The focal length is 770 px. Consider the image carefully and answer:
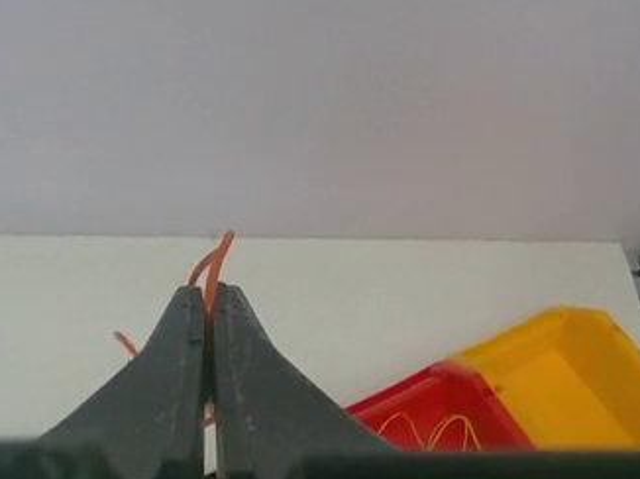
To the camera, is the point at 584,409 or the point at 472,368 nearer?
the point at 472,368

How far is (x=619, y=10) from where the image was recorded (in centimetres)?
56.6

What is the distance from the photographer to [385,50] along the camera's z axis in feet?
1.928

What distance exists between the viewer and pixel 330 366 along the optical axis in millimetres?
695

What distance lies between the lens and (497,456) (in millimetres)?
35

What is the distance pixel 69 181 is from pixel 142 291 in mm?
127

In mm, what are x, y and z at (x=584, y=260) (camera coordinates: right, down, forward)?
(249, 19, 772)

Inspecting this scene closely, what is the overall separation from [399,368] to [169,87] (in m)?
0.316

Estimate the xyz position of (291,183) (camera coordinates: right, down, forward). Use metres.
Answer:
(-0.028, -0.052, 0.709)

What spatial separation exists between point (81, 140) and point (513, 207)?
401 mm

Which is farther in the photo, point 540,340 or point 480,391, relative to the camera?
point 540,340

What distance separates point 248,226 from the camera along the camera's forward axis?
761 millimetres

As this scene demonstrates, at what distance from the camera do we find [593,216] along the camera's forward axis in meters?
0.753

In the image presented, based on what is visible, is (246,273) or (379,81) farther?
(246,273)

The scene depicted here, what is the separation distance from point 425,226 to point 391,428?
0.690 feet

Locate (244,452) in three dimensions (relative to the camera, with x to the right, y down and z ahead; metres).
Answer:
(-0.007, 0.020, 0.073)

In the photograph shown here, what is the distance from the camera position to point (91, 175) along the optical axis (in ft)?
2.277

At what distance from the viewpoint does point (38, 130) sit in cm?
64.5

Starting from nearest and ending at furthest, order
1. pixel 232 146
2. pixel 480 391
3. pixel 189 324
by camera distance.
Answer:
pixel 189 324 → pixel 480 391 → pixel 232 146

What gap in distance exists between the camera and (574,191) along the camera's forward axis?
0.723 meters

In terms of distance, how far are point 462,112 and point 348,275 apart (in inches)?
7.79

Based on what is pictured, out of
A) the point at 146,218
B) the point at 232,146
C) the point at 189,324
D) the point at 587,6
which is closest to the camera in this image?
the point at 189,324

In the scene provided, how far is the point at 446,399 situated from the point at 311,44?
0.308 metres
